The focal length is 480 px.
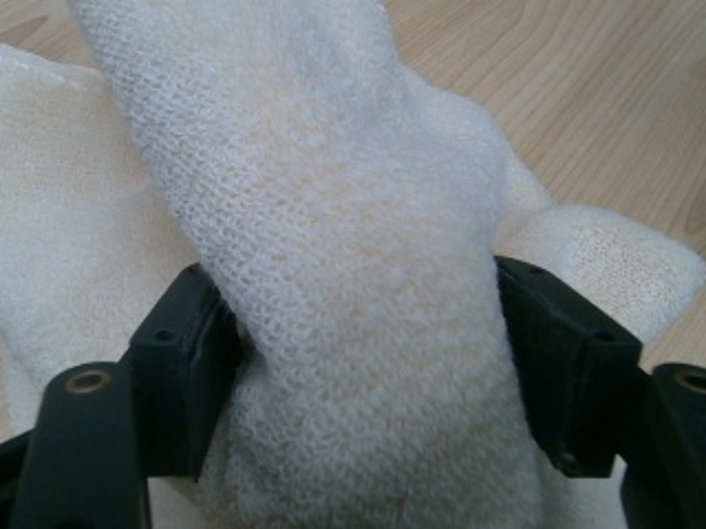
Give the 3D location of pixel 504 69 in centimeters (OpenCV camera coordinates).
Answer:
(7.4, -9.6, 24.2)

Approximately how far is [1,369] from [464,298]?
159 mm

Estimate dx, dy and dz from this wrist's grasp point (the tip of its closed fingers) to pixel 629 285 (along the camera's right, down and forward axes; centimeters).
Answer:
(7.9, -0.2, 2.9)

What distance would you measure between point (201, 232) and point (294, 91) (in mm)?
30

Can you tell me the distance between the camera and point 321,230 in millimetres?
77

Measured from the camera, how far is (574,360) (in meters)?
0.076

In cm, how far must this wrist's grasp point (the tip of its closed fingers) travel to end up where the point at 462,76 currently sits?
16.5

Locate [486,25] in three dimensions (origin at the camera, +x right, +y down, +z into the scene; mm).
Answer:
(67, -122, 249)

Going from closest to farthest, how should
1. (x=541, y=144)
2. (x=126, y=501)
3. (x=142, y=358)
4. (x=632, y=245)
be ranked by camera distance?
(x=126, y=501), (x=142, y=358), (x=632, y=245), (x=541, y=144)

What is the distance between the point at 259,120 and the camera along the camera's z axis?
0.264 feet

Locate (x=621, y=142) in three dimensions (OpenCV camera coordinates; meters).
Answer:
(0.128, -0.059, 0.242)

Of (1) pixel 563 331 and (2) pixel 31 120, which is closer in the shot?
(1) pixel 563 331

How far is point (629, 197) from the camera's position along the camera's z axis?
0.232m

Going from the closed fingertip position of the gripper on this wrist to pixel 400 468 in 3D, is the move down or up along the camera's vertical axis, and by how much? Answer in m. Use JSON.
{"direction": "down", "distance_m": 0.023}

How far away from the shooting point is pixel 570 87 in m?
0.247

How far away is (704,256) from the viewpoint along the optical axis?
230mm

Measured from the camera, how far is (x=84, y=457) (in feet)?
0.169

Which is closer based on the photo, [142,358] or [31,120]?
[142,358]

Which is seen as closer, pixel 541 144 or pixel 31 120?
pixel 31 120

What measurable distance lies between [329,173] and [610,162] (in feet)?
0.661

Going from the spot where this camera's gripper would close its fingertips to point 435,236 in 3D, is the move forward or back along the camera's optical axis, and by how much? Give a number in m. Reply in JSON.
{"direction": "back", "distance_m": 0.032}

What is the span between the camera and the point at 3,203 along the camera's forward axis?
146mm

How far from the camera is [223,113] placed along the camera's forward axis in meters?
0.079

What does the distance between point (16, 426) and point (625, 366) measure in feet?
0.551

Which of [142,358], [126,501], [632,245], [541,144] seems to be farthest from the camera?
[541,144]

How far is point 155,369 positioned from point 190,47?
0.054 meters
